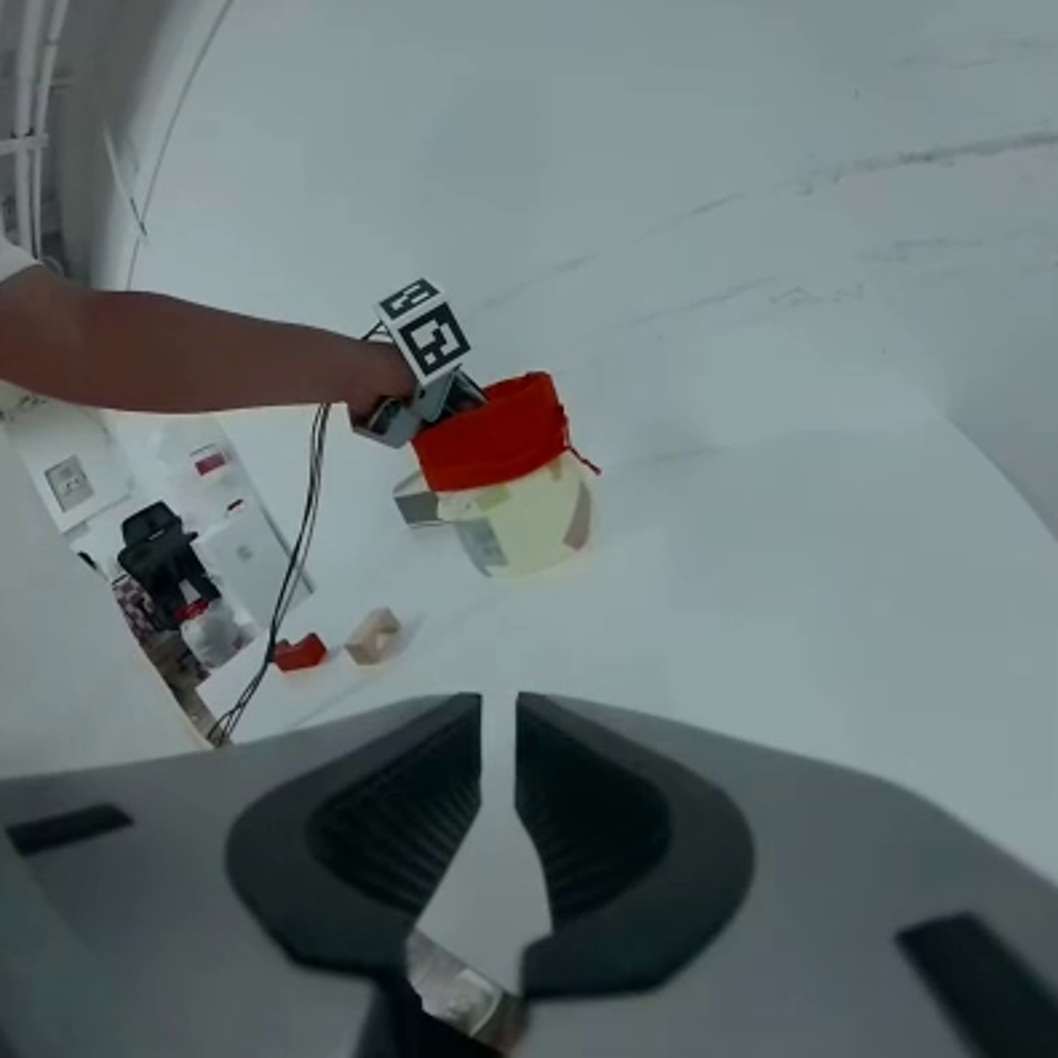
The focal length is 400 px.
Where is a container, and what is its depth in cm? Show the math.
Pixel: (506, 471)
Edge pixels: (476, 410), (551, 561)
Span in pixels = √((551 - 476)² + (561 - 410)²) = 169 px
Physical span ≈ 17.5 cm
Distance = focal length · physical span / span in pixels = 400 · 17.5 / 169 = 41.4 cm
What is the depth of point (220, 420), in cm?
141.1
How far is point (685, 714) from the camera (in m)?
0.213
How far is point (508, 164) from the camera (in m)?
0.466
